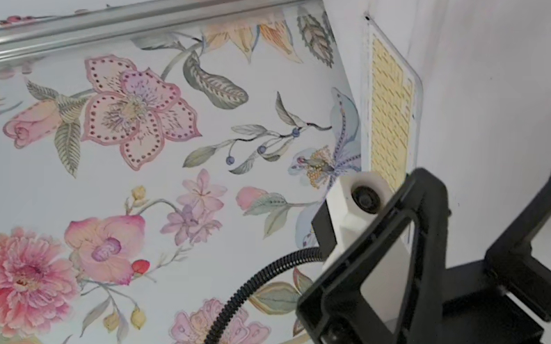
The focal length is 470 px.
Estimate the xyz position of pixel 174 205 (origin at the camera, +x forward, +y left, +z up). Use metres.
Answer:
(0.707, 0.135, -0.043)

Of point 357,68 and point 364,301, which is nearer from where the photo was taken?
point 364,301

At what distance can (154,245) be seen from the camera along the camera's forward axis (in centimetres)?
69.6

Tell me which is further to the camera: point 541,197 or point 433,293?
point 541,197

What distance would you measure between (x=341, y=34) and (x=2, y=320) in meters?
0.554

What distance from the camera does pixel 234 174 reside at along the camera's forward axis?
0.718m

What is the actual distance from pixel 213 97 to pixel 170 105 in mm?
61

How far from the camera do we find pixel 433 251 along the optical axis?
0.140 meters

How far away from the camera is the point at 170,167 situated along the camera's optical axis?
2.348 ft

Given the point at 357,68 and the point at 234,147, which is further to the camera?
the point at 234,147

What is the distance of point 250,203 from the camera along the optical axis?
71.2 cm

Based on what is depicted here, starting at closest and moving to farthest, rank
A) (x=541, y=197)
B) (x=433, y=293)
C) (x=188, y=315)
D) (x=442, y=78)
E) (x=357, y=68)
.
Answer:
(x=433, y=293) < (x=541, y=197) < (x=442, y=78) < (x=357, y=68) < (x=188, y=315)

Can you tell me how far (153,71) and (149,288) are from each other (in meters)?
0.289

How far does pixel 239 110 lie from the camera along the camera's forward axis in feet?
2.411

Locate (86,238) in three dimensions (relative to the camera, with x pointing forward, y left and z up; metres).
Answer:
(0.694, 0.242, -0.082)

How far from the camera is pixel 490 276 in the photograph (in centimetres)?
21.2

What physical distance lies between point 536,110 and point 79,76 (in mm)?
639

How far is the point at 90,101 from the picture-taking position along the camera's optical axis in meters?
0.726

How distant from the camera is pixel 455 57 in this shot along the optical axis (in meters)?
0.357

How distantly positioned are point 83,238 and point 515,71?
1.950 feet

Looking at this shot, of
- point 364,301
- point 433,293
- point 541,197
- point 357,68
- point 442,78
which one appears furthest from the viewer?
point 357,68

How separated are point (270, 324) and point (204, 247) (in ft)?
0.455

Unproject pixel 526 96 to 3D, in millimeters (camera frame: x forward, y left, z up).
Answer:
(277, -163, 46)
